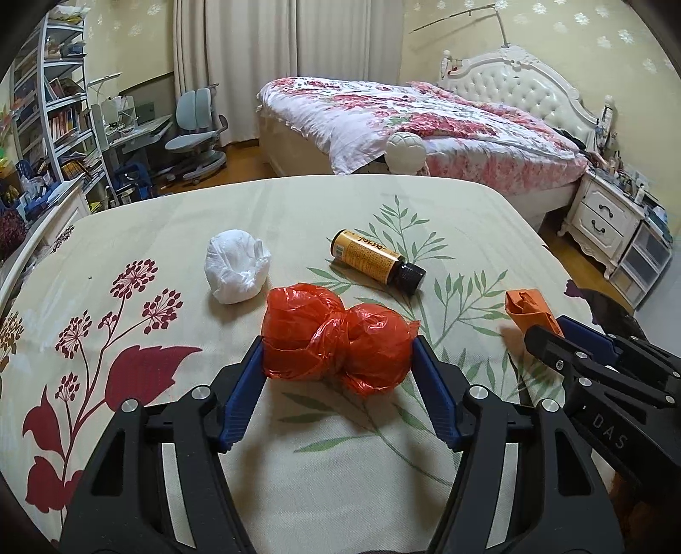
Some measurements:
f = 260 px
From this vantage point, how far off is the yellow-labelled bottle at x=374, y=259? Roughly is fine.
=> 178 mm
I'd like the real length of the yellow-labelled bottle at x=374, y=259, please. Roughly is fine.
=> 70 mm
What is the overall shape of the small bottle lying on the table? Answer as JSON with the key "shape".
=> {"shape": "cylindrical"}
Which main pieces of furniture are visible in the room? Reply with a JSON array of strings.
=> ["table", "bed", "nightstand", "desk chair", "desk", "shelving unit"]
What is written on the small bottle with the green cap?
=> The small bottle's cap is black, not green, and its printed text is too small to read clearly.
